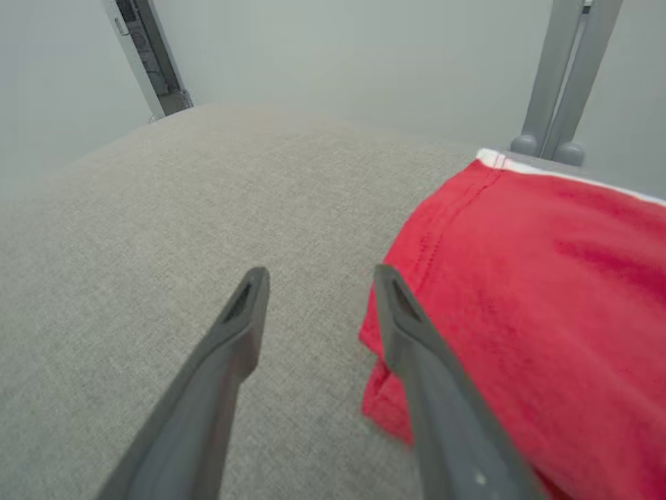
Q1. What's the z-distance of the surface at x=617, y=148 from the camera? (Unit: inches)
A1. 20.1 in.

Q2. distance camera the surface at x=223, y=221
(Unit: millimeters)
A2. 258 mm.

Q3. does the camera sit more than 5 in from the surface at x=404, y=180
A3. Yes.

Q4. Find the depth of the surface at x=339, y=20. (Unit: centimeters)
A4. 64.3 cm.

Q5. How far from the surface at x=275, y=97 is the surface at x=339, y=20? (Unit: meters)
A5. 0.275 m.

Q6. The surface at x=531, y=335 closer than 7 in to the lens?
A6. Yes.

